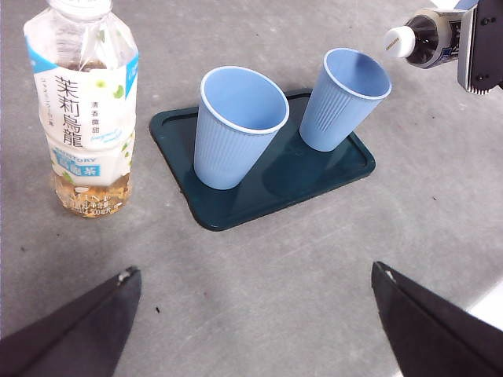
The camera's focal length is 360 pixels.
What forward advance puts the fingertips level with the dark tray at pixel 292,173 in cm? Return JSON.
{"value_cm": 31.1}
Would you say the dark tray at pixel 292,173 is left or right of the gripper? Return JSON.
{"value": "right"}
